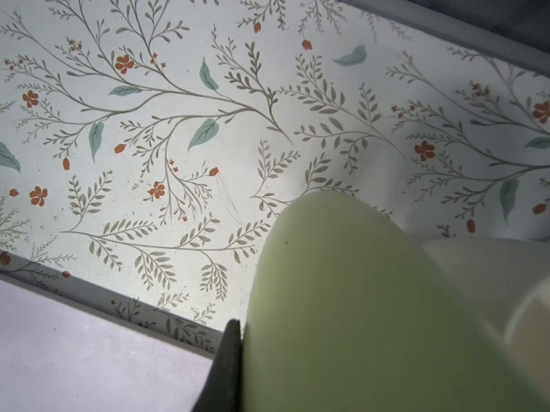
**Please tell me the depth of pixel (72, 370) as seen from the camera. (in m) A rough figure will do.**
The camera is 0.18m from pixel (72, 370).

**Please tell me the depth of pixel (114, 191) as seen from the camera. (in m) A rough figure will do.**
The camera is 0.19m from pixel (114, 191).

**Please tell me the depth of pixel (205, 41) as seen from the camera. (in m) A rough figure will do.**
The camera is 0.19m from pixel (205, 41).

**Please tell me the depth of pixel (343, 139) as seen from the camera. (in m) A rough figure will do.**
The camera is 0.19m from pixel (343, 139).

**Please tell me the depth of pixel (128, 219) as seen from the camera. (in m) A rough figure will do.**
The camera is 0.19m from pixel (128, 219).

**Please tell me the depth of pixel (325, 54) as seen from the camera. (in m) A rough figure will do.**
The camera is 0.19m from pixel (325, 54).

